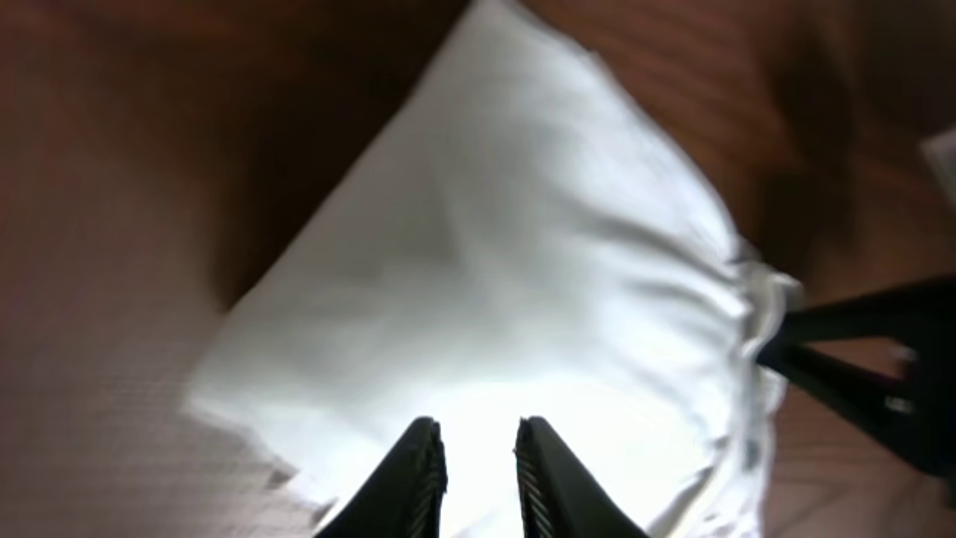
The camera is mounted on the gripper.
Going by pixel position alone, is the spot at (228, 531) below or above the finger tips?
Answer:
below
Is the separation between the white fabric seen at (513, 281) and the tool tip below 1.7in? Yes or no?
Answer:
no
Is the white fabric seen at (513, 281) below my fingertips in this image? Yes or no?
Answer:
no
